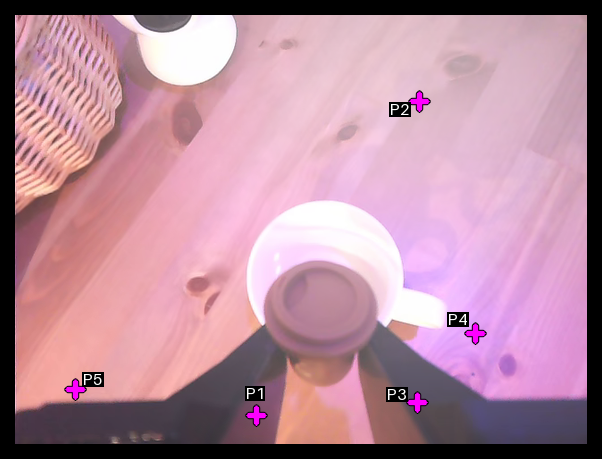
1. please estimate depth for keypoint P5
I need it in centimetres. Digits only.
28.6
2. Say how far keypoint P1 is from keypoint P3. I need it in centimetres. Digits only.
3.7
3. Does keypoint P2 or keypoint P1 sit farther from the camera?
keypoint P2
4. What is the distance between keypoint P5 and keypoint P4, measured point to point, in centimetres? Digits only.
27.6
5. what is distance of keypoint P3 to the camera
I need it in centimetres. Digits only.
7.7
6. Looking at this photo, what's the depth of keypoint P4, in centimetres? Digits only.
26.7
